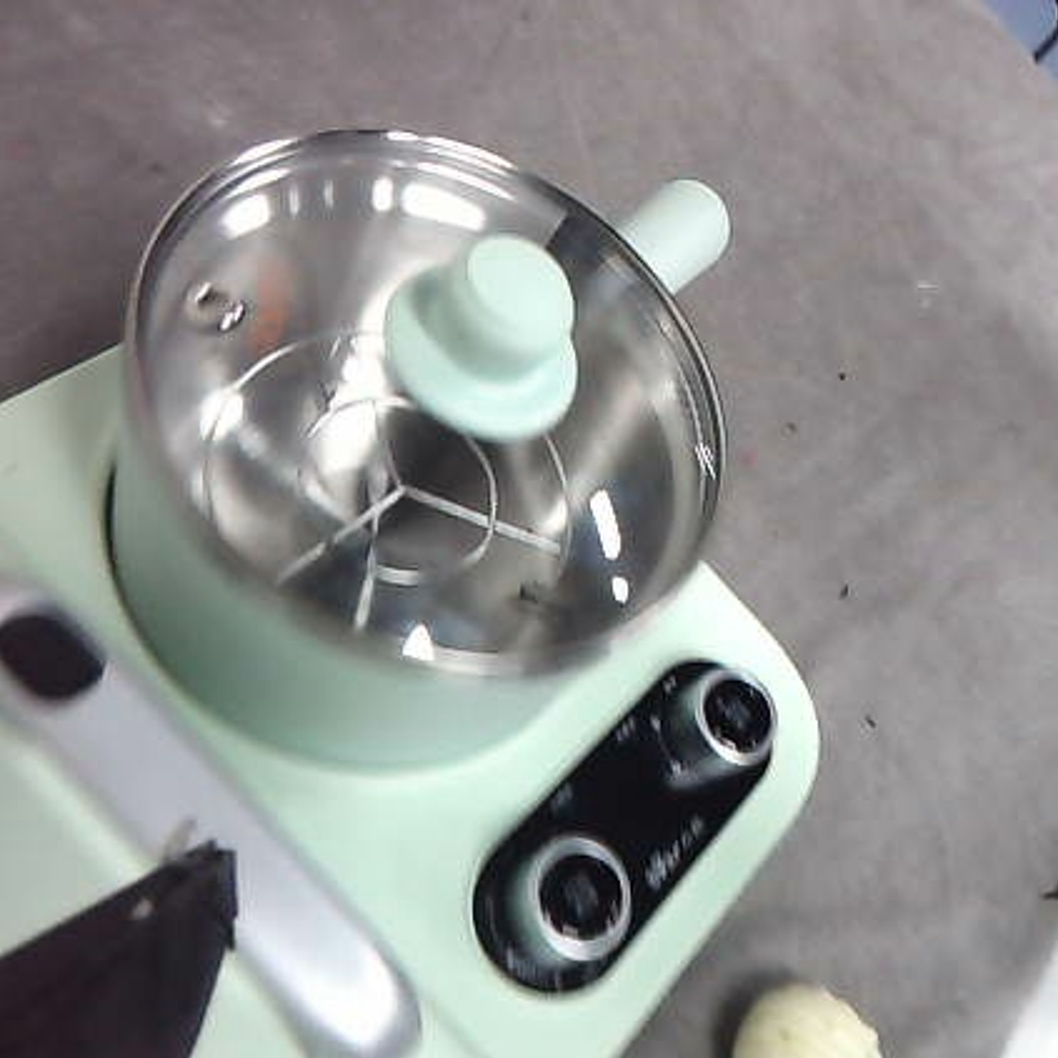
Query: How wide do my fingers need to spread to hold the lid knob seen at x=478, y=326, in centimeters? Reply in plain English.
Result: The physical width of the lid knob seen at x=478, y=326 comes out to 4.4 cm.
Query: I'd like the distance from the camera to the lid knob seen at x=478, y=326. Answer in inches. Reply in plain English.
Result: From the viewpoint of this photo, the lid knob seen at x=478, y=326 is 10.2 in away.
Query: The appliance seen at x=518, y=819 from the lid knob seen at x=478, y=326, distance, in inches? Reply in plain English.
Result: Measured point to point, the appliance seen at x=518, y=819 and the lid knob seen at x=478, y=326 are 6.2 in apart.
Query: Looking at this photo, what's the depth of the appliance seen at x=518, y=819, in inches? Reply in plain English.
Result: Looking through the camera, the appliance seen at x=518, y=819 is about 13.7 in away.
